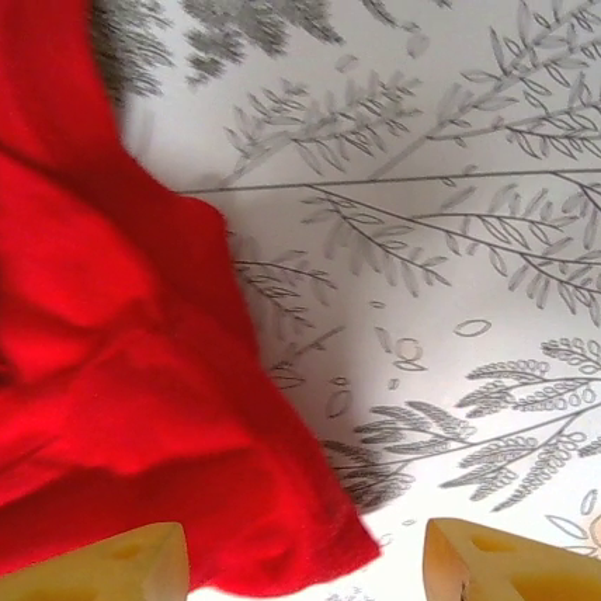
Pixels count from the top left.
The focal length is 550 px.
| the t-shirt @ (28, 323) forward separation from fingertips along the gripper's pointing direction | 6 cm |
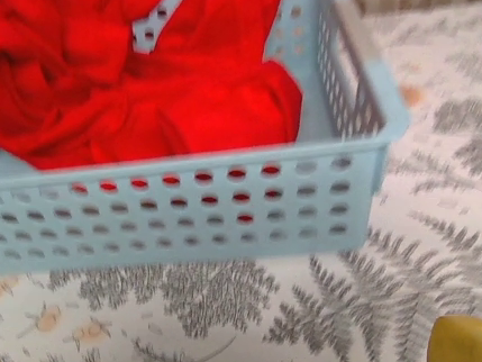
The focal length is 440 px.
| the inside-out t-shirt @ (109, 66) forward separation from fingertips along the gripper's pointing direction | 23 cm |
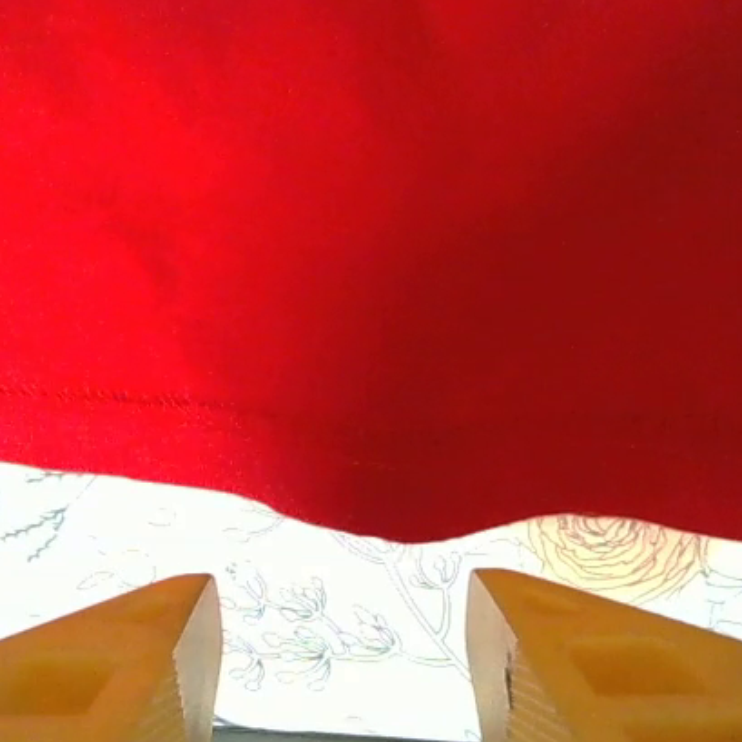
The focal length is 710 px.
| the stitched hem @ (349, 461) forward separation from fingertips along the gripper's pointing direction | 4 cm |
